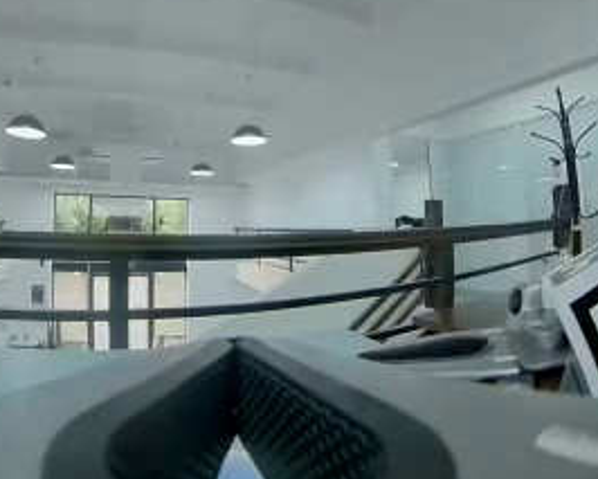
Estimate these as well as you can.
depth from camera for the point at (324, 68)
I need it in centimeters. around 492.0 centimeters
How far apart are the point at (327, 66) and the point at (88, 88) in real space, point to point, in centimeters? around 379.4 centimeters
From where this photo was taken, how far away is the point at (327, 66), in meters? around 4.858 meters
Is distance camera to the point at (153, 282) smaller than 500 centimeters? no
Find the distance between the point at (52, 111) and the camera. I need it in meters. around 4.503 meters
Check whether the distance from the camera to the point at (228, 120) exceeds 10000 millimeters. no
